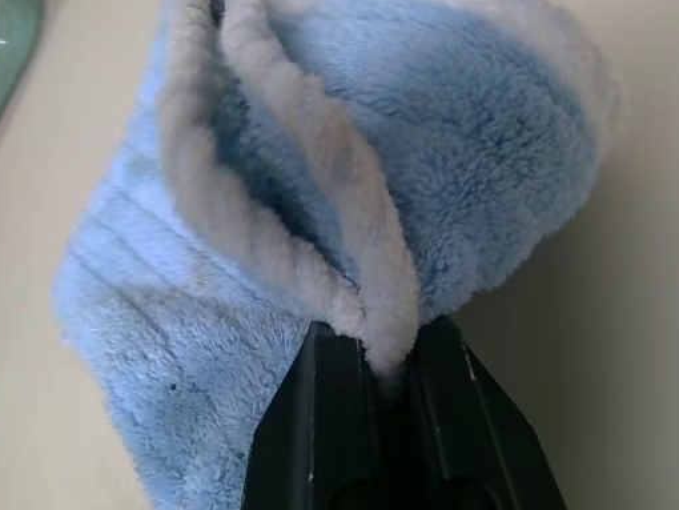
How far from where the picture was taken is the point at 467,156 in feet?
0.257

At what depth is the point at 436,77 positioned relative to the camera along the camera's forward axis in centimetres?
8.3

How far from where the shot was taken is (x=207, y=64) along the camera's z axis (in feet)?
0.284

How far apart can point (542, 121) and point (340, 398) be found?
0.049 m

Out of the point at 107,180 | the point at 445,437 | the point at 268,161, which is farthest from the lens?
the point at 107,180

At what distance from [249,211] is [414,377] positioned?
3.6 cm

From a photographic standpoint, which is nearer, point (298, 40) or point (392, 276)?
point (392, 276)

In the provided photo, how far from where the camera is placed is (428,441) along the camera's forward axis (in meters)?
0.062

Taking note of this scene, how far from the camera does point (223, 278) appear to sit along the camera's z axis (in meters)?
0.095

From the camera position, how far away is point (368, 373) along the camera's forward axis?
0.227 ft

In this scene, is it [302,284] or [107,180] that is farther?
[107,180]

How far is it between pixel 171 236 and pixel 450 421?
0.219 feet

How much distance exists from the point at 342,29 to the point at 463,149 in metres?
0.032

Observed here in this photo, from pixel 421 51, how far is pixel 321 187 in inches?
1.14

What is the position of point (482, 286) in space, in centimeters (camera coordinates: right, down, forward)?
(2.2, 0.5, 8.1)

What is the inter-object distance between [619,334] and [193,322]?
0.075m

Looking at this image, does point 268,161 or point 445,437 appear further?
point 268,161

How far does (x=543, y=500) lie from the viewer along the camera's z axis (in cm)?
5.9

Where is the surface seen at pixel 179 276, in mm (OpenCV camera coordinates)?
(-31, 4, 102)

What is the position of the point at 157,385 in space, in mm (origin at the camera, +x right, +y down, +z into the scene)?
(-34, 25, 97)

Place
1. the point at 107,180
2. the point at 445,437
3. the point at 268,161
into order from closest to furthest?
the point at 445,437 < the point at 268,161 < the point at 107,180

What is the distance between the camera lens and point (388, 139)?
81mm

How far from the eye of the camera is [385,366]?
2.77 inches
